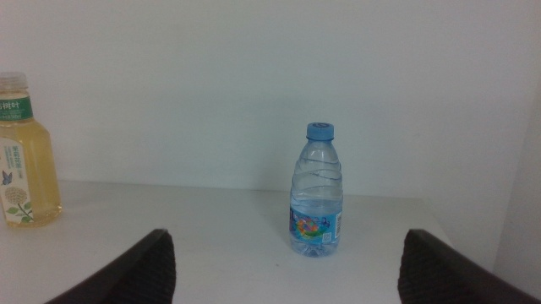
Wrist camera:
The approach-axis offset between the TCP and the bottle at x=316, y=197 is 31 cm.
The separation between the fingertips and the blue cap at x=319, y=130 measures 33 cm.
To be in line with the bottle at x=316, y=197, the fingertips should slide 5 cm right.
